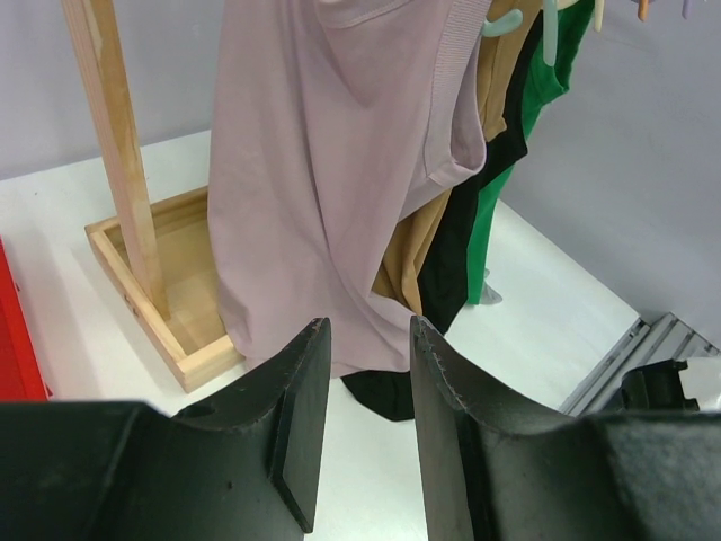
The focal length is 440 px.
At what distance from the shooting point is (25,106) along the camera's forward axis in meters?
0.574

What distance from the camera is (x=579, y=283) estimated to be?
738 mm

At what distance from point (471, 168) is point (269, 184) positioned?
0.190 meters

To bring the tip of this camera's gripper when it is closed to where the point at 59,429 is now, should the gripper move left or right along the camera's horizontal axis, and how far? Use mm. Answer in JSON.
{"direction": "left", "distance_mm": 24}

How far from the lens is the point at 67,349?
0.481 metres

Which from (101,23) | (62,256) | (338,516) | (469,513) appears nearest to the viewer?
(469,513)

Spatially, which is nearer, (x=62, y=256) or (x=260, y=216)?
(x=260, y=216)

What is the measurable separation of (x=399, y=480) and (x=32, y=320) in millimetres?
449

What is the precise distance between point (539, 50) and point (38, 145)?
2.199 ft

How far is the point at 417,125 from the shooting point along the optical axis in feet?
1.112

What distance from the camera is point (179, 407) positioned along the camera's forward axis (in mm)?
470

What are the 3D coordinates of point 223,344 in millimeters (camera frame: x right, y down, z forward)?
(-153, 78, 470)

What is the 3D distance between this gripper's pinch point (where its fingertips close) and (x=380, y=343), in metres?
0.346

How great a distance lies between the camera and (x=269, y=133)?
0.398 metres

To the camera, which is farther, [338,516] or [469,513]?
[338,516]

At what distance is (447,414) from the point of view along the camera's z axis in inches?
2.82

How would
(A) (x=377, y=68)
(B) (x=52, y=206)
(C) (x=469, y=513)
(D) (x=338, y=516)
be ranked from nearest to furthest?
(C) (x=469, y=513) → (A) (x=377, y=68) → (D) (x=338, y=516) → (B) (x=52, y=206)

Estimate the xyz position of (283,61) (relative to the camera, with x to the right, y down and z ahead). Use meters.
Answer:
(-0.069, -0.174, 0.363)

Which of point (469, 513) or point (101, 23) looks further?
point (101, 23)

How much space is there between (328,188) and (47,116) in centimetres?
46.1

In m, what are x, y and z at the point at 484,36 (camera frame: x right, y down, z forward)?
(0.106, -0.209, 0.389)

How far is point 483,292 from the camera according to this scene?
2.172 feet

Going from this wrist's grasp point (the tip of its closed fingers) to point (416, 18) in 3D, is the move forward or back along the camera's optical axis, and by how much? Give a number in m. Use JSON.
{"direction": "forward", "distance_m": 0.158}

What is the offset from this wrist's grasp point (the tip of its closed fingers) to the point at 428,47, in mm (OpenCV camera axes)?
(44, -180, 165)

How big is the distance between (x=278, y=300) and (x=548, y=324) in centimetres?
41.7

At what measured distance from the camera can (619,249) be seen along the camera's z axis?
29.53 inches

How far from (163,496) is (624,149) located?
793 millimetres
